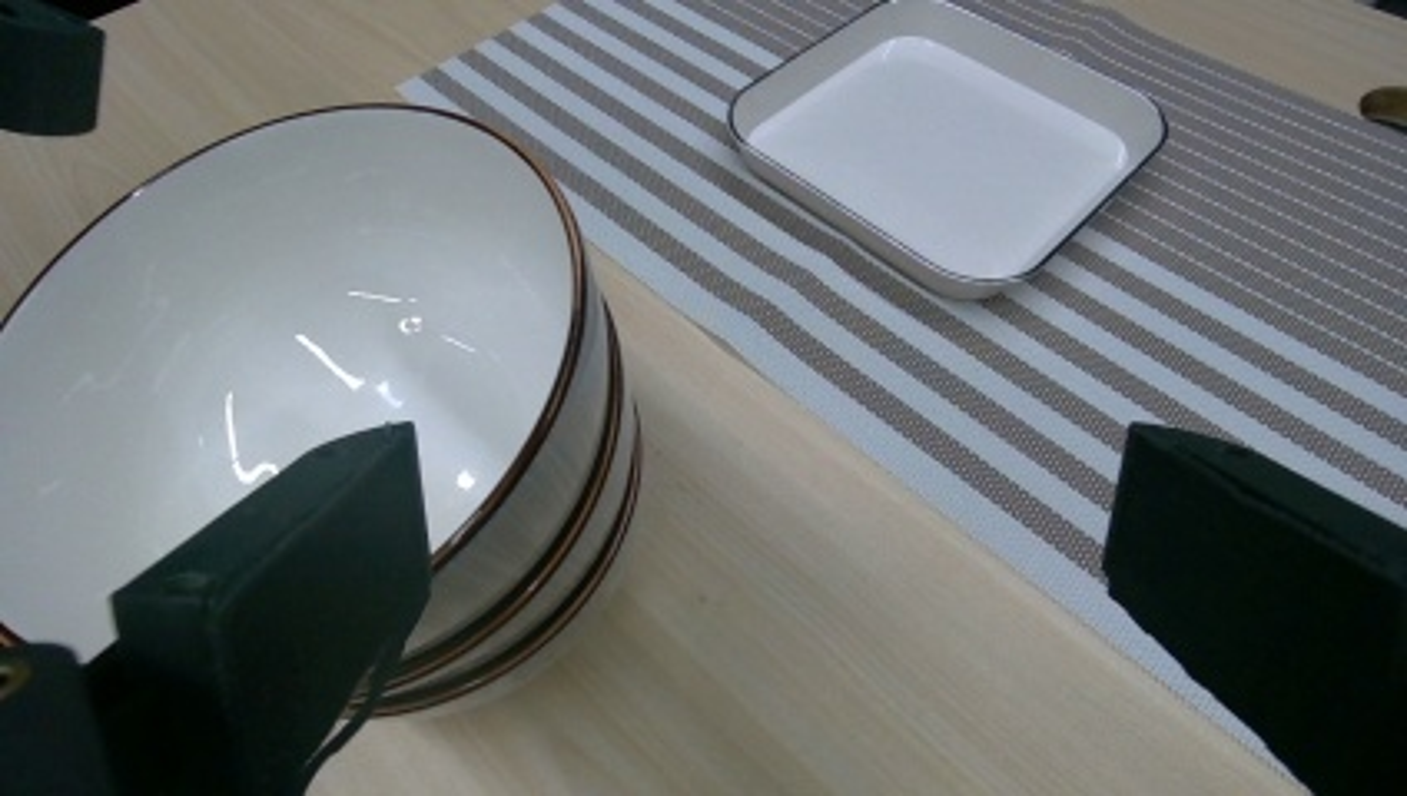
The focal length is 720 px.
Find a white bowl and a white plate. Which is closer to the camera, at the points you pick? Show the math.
White bowl: pixel (330, 286), depth ≈ 17.9 cm
White plate: pixel (934, 131), depth ≈ 33.2 cm
Compare the depths: 17.9 < 33.2
Closer: white bowl
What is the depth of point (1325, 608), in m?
0.064
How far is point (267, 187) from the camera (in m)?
0.161
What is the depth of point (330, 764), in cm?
20.0
